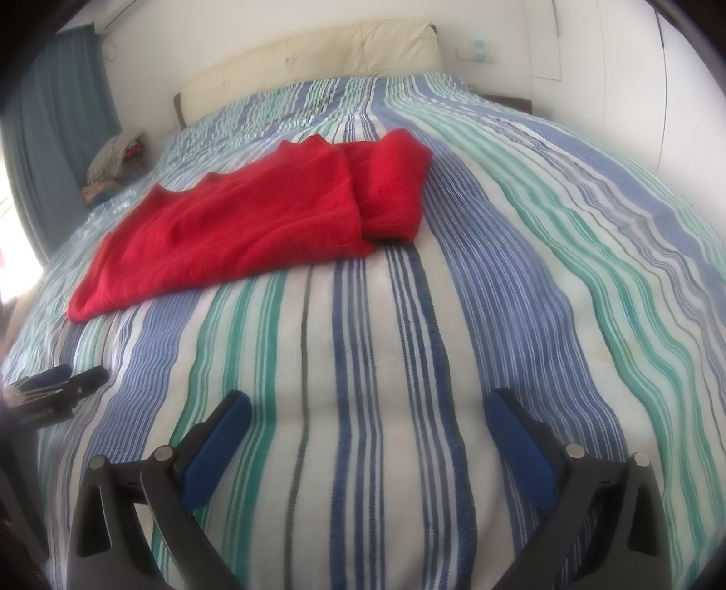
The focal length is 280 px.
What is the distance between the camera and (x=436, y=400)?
0.085 metres

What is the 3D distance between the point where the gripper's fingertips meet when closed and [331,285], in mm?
52

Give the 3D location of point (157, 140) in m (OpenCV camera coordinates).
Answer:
(-1.594, -1.332, 1.387)

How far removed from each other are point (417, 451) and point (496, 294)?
73 mm

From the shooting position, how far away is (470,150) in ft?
0.758

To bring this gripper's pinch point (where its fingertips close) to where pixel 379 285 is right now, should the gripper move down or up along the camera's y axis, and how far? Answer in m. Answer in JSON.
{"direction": "up", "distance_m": 0.049}

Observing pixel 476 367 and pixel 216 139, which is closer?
pixel 476 367

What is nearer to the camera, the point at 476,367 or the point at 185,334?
the point at 476,367

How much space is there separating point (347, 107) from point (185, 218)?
3.160 ft

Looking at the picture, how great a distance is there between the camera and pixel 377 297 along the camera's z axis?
12.1 centimetres

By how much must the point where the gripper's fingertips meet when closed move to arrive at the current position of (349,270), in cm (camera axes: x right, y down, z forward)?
(-0.8, -5.7, 0.6)

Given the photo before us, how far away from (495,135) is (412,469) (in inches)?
13.91

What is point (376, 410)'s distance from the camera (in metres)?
0.086

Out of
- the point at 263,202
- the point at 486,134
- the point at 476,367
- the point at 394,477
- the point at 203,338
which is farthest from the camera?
the point at 486,134

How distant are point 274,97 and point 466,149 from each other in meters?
1.362

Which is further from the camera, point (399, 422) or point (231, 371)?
point (231, 371)

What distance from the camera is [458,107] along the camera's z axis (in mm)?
454

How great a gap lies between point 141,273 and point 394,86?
129.9 centimetres

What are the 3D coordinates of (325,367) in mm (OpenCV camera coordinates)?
(-14, 20, 100)

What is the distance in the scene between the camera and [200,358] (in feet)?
0.364

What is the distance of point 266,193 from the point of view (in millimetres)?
197

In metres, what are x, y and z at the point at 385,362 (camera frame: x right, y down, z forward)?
(0.007, 0.018, 0.098)

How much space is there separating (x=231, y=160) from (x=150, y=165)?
205.7cm

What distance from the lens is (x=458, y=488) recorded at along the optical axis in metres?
0.064

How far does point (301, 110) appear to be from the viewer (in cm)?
95.7

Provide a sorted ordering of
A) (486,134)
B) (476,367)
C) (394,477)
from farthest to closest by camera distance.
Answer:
(486,134) → (476,367) → (394,477)

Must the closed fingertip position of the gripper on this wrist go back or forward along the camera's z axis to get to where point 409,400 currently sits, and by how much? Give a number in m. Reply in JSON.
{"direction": "back", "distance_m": 0.043}
